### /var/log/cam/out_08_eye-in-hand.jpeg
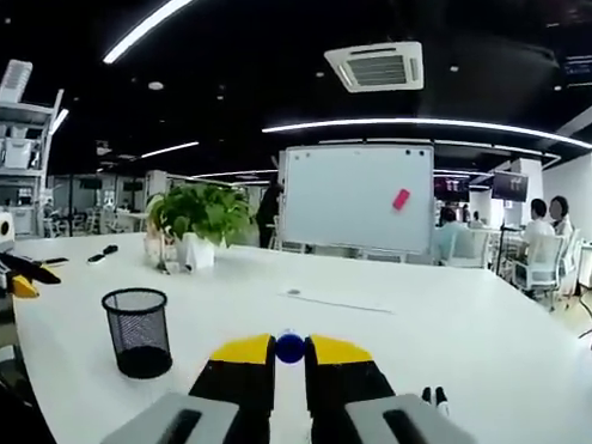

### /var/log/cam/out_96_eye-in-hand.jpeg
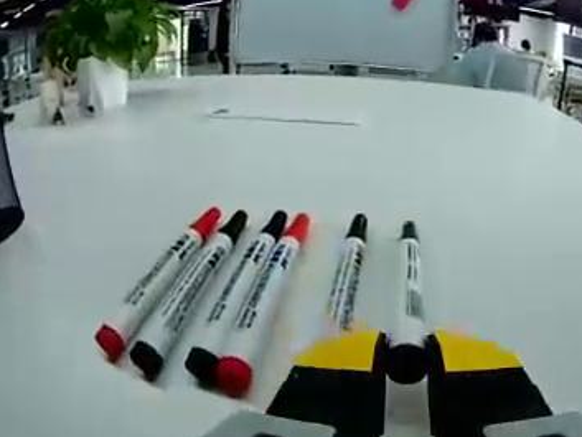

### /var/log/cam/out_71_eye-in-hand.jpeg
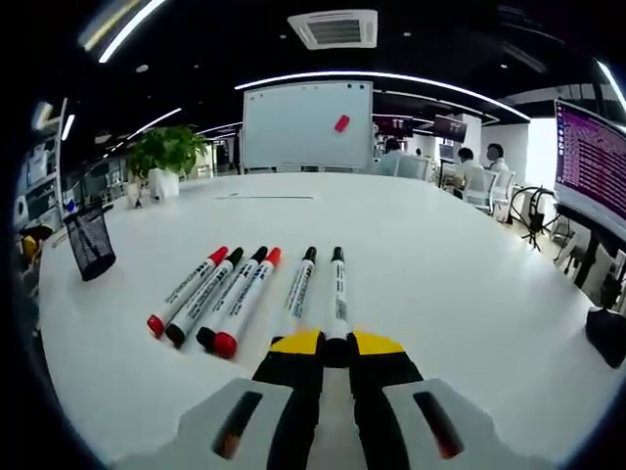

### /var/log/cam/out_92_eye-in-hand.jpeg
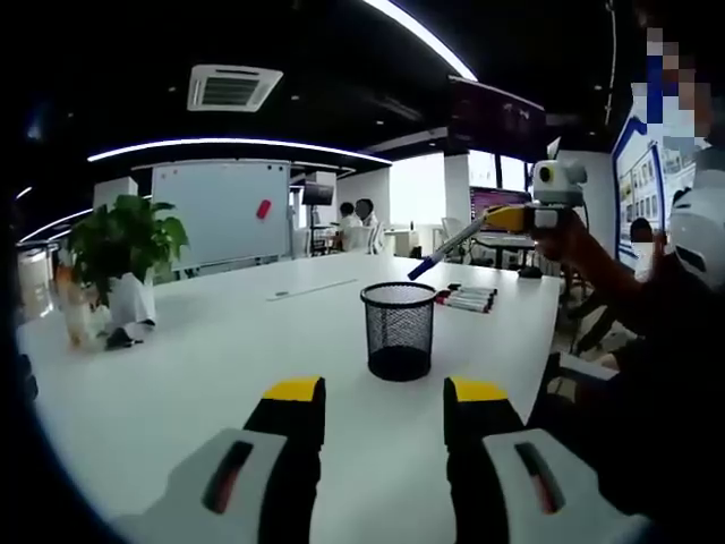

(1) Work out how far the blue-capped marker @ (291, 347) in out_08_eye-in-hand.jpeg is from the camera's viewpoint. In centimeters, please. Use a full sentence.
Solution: The z-distance from the camera to the blue-capped marker @ (291, 347) in out_08_eye-in-hand.jpeg is 10.5 centimeters.
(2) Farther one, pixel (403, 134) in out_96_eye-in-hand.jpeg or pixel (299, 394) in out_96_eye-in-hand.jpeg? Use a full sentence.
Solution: When pixel (403, 134) in out_96_eye-in-hand.jpeg and pixel (299, 394) in out_96_eye-in-hand.jpeg are compared by camera distance, the farther is pixel (403, 134) in out_96_eye-in-hand.jpeg.
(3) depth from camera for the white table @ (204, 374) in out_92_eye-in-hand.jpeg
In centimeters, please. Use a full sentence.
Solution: The white table @ (204, 374) in out_92_eye-in-hand.jpeg lies at roughly 24.6 centimeters from the camera.
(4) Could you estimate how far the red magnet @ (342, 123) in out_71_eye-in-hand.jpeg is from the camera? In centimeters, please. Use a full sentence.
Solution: From the lens, the red magnet @ (342, 123) in out_71_eye-in-hand.jpeg is about 115.8 centimeters away.
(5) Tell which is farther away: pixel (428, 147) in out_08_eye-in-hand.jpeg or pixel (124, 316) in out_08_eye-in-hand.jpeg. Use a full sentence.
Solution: Seen from the camera, of pixel (428, 147) in out_08_eye-in-hand.jpeg and pixel (124, 316) in out_08_eye-in-hand.jpeg the further one is pixel (428, 147) in out_08_eye-in-hand.jpeg.
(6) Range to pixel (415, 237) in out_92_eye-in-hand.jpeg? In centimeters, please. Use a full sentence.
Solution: Pixel (415, 237) in out_92_eye-in-hand.jpeg appears at a camera distance of 524.8 centimeters.
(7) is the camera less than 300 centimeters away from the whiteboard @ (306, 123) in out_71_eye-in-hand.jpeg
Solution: Yes
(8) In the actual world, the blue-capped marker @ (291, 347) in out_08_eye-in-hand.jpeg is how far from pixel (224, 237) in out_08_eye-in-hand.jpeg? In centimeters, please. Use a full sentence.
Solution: The 3D distance between the blue-capped marker @ (291, 347) in out_08_eye-in-hand.jpeg and pixel (224, 237) in out_08_eye-in-hand.jpeg comes to 78.0 centimeters.
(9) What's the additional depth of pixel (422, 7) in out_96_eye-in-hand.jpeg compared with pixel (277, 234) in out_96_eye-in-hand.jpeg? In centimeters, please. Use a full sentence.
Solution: The depth gap between pixel (277, 234) in out_96_eye-in-hand.jpeg and the farther pixel (422, 7) in out_96_eye-in-hand.jpeg is 81.0 centimeters.
